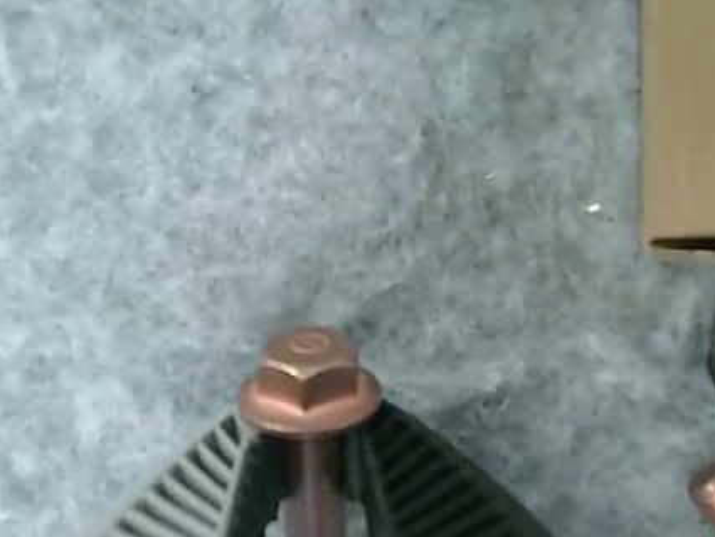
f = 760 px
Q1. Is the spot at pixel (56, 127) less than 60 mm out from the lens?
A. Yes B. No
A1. B

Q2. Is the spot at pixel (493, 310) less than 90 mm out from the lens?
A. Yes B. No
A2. B

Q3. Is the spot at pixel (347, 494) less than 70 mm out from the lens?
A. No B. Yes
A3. A

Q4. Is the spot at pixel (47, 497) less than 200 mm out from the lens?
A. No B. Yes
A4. B

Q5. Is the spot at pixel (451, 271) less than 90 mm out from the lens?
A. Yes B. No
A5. B

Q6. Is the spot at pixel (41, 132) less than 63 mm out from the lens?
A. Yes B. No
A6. B

